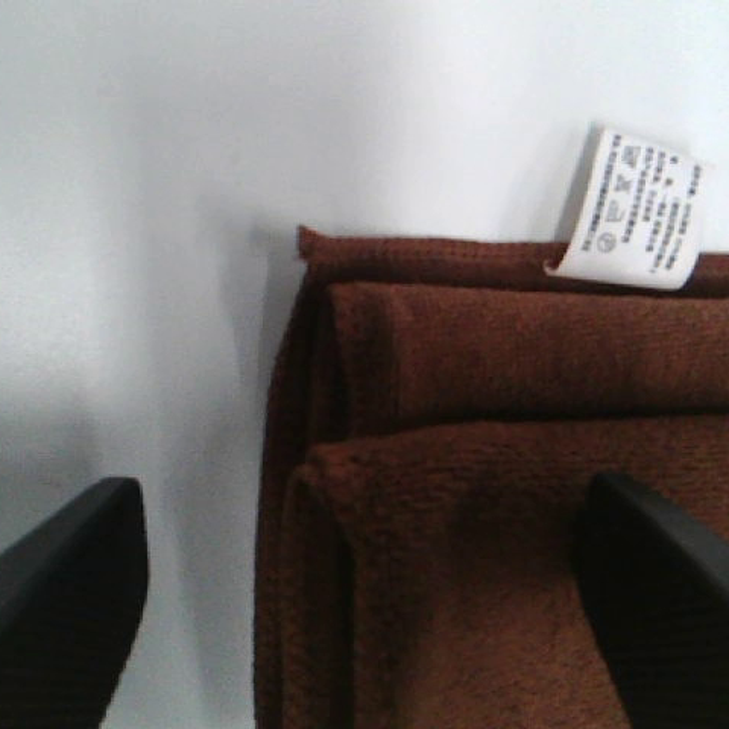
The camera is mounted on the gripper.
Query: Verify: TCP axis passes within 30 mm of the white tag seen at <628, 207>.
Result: no
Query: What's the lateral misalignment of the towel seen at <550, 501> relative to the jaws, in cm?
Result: 3.0 cm right
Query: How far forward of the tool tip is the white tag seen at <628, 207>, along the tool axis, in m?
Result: 0.045 m
